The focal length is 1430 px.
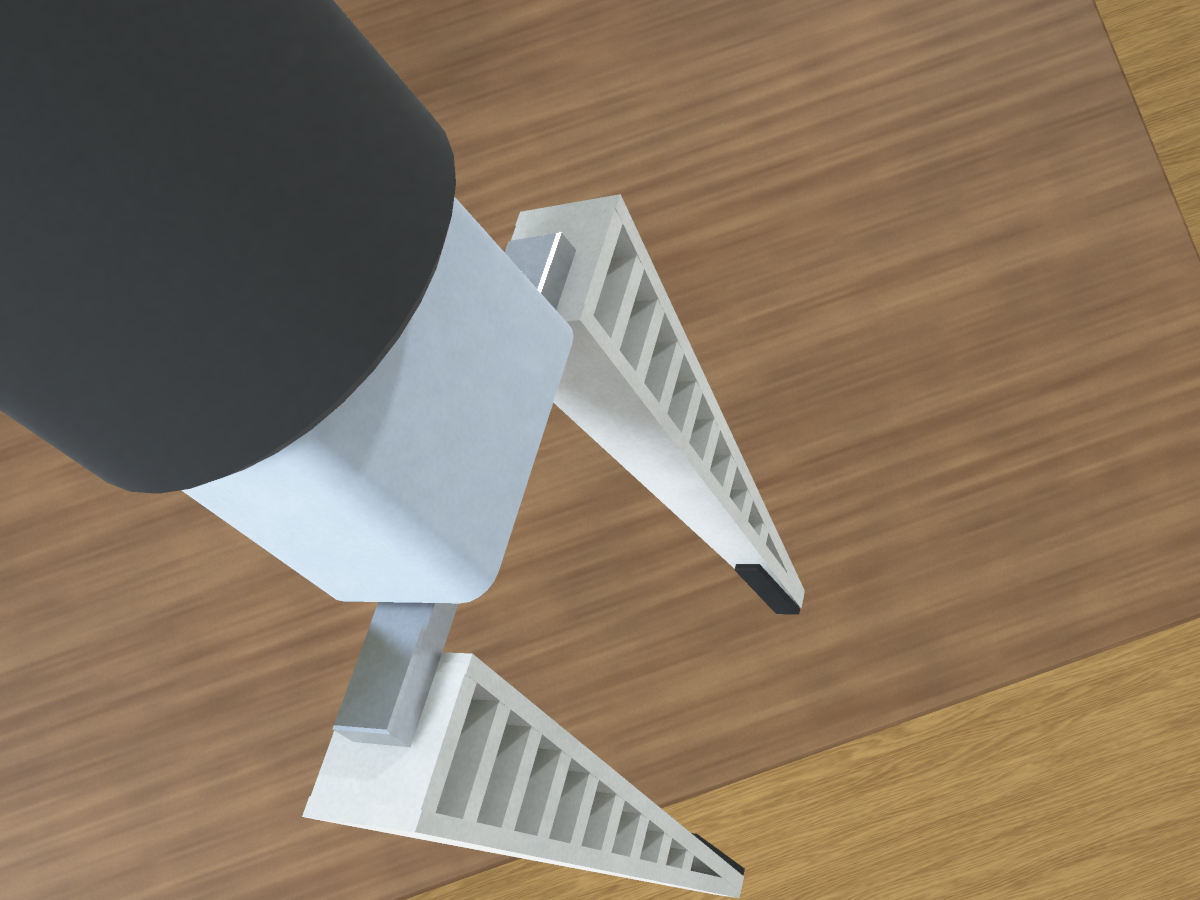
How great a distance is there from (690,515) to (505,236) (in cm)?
34.8

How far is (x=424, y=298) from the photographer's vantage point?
0.656 ft

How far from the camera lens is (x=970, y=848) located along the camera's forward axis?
1.378 m

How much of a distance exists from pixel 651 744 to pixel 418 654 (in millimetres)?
396

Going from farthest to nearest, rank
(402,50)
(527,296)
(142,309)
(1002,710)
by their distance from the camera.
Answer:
(1002,710), (402,50), (527,296), (142,309)

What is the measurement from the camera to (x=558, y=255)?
24.7cm

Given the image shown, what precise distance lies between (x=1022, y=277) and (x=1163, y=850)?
95.6 cm

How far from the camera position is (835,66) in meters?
0.632

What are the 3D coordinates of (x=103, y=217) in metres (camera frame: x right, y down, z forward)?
(-0.051, -0.024, 0.147)

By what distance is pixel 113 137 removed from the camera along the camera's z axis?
14.4 centimetres

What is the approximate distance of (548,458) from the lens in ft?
2.002

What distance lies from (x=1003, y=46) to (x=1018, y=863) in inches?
38.04

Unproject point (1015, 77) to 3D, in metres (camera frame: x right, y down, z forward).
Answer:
(0.183, -0.164, 0.631)

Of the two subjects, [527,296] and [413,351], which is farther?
[527,296]

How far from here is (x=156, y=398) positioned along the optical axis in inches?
6.48

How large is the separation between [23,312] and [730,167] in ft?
1.641

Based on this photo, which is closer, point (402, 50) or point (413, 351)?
point (413, 351)

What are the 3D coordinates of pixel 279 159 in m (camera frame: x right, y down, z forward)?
(-0.035, -0.032, 0.157)

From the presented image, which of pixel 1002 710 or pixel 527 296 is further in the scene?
pixel 1002 710

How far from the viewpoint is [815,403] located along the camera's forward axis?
61.3 cm

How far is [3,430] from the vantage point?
24.11 inches

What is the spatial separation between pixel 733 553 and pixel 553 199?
347 mm

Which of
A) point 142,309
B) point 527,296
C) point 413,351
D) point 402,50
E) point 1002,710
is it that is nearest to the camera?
point 142,309
